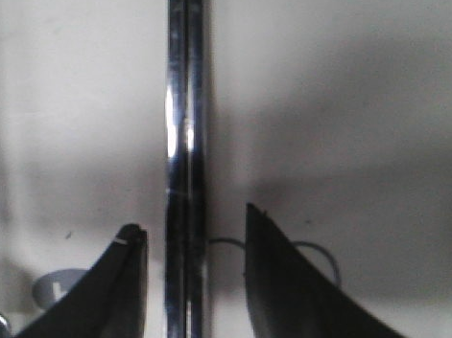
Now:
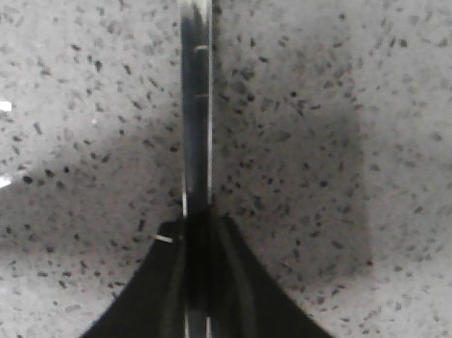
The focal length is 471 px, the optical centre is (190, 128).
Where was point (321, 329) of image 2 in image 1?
on the gripper
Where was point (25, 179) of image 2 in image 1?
out of view
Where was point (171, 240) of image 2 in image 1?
on the gripper
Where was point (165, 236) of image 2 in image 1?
on the gripper
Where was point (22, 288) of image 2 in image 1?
out of view
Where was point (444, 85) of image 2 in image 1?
out of view
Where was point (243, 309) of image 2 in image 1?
on the gripper
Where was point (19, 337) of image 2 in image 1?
out of view
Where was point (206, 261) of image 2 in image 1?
on the gripper
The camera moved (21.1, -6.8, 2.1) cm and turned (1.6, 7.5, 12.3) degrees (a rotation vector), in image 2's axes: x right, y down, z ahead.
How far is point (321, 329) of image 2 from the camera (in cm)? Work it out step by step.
Match in image 1: it moves with the camera, so can't triangulate
Depth ≈ 6.9 cm
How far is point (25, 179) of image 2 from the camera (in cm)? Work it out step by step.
Match in image 1: out of view, so can't triangulate
Depth ≈ 11.7 cm
